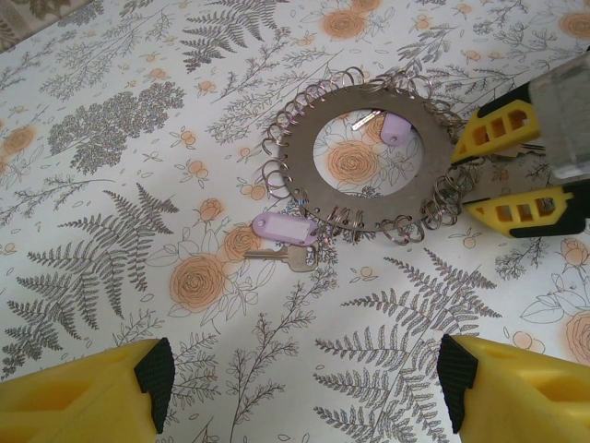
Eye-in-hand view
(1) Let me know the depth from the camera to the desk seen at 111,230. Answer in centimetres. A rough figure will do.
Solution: About 28 cm.
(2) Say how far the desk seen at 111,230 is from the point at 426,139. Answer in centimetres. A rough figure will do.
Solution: About 26 cm.
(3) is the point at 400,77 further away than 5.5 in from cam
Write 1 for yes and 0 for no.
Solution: 1
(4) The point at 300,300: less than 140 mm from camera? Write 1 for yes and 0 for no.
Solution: 0
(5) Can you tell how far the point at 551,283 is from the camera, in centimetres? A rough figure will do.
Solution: About 23 cm.
